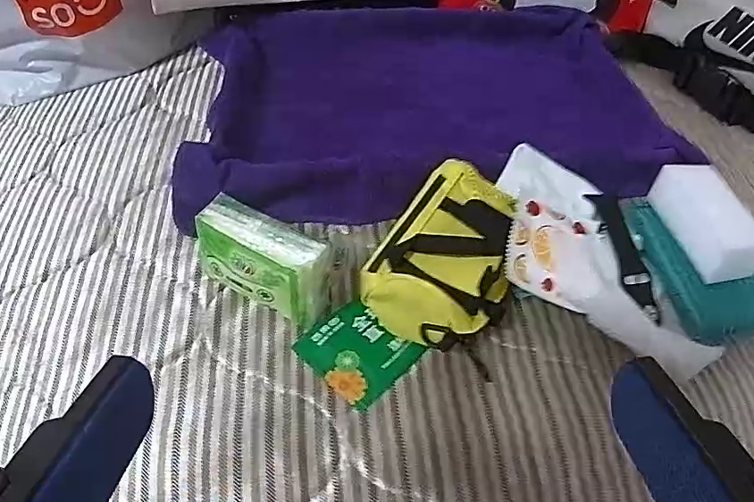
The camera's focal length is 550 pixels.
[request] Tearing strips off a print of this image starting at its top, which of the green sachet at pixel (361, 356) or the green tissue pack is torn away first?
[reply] the green tissue pack
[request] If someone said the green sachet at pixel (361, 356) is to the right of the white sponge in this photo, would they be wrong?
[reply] yes
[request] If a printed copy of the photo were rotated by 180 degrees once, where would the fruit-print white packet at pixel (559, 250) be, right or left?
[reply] left
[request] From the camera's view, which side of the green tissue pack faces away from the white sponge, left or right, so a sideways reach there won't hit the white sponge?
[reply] left
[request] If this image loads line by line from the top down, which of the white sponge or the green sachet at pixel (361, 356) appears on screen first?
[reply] the white sponge
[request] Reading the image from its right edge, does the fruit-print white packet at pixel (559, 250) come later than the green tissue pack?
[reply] no
